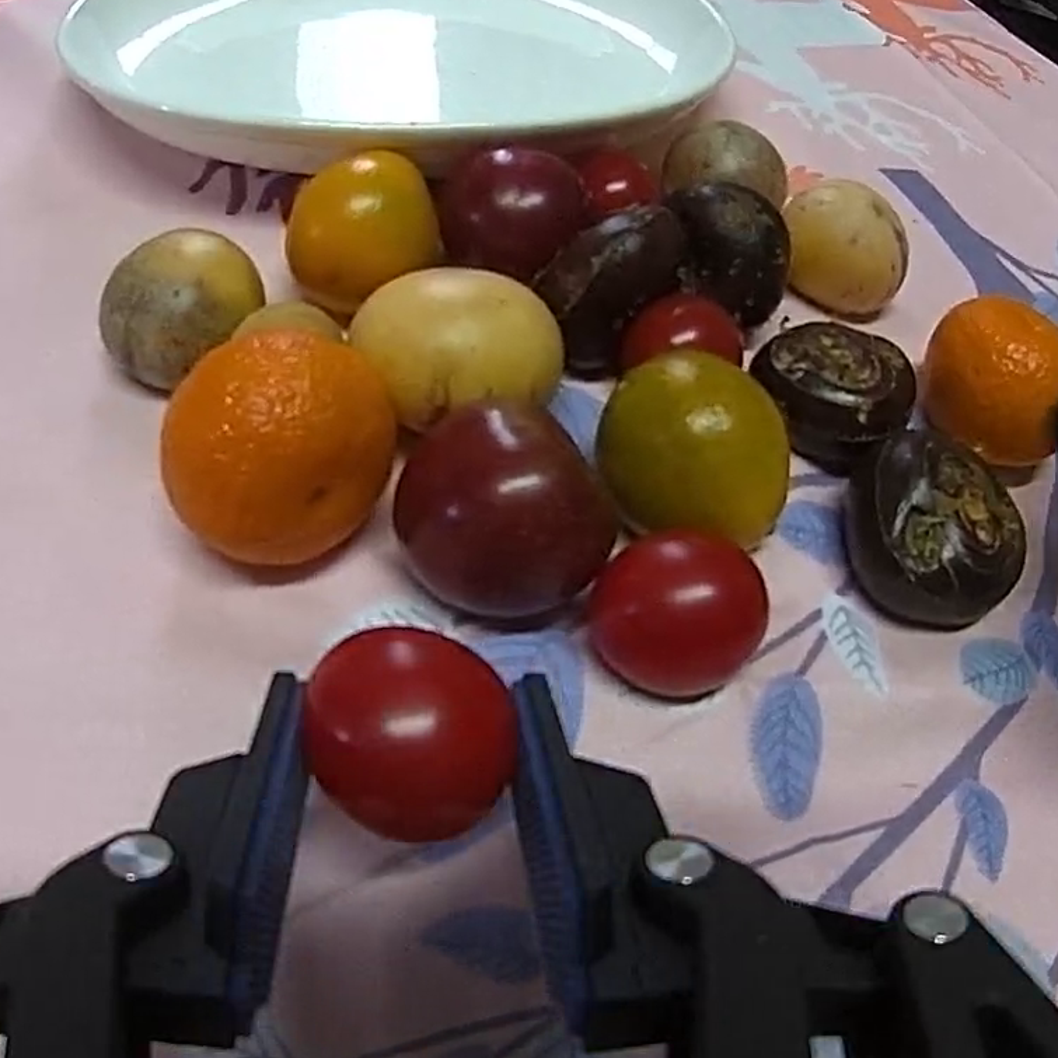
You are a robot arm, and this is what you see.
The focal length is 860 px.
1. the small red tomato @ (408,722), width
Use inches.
1.1
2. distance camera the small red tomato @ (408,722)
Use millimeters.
104
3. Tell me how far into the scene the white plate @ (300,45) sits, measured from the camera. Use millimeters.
313
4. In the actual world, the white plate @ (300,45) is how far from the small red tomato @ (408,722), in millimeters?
295
